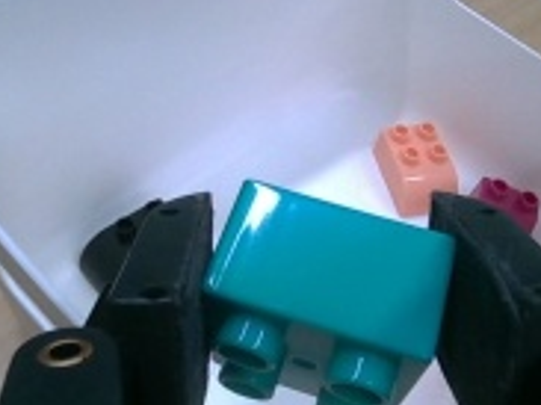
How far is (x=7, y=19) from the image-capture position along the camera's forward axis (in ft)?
0.66

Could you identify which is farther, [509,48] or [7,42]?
[509,48]

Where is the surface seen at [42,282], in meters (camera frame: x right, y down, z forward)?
(-0.050, 0.018, 0.141)

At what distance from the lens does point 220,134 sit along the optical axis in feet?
1.12

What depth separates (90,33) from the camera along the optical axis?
0.23 meters

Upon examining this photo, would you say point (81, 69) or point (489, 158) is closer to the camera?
point (81, 69)

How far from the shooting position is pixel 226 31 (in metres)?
0.29

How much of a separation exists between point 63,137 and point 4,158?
0.092 feet

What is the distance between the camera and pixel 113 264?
0.29 metres

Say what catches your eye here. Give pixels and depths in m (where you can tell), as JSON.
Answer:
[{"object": "white bin", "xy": [75, 78], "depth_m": 0.239}, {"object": "magenta brick", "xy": [509, 202]}, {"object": "teal brick", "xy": [326, 285]}, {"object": "peach brick", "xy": [418, 164], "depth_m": 0.345}]

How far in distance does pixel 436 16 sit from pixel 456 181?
0.09 meters

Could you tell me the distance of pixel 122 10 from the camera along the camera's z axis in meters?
0.24

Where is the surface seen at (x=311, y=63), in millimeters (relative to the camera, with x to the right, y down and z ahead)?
(23, -77, 359)

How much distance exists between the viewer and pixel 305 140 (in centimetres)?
36.5

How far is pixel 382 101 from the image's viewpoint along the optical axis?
382 mm

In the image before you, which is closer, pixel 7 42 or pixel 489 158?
pixel 7 42

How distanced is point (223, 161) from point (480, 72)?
0.466 feet
